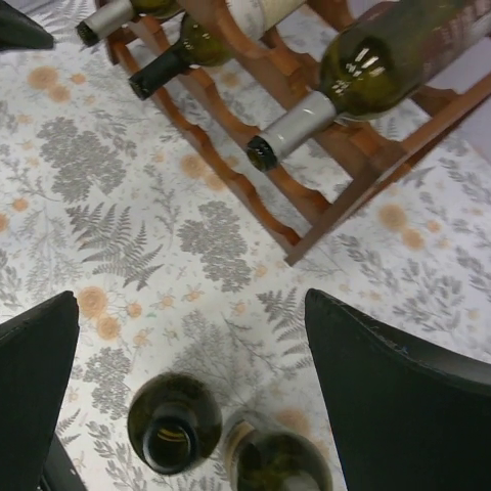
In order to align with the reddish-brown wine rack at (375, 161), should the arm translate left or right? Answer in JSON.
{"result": "right"}
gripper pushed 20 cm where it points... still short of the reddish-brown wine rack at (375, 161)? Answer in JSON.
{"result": false}
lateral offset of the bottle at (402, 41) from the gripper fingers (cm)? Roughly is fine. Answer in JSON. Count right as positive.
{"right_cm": 15}
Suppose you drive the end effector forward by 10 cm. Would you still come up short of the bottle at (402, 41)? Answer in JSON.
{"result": true}
